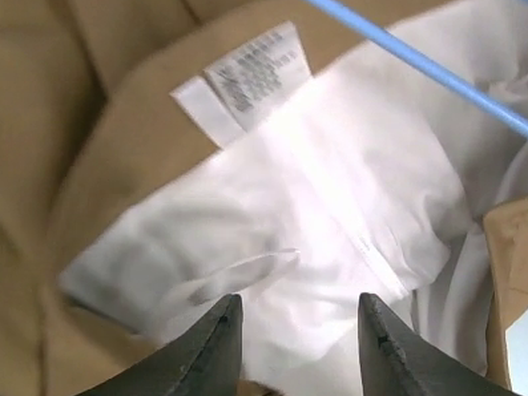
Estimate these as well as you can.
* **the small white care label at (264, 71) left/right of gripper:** left
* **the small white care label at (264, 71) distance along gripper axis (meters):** 0.072
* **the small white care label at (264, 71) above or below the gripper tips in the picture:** above
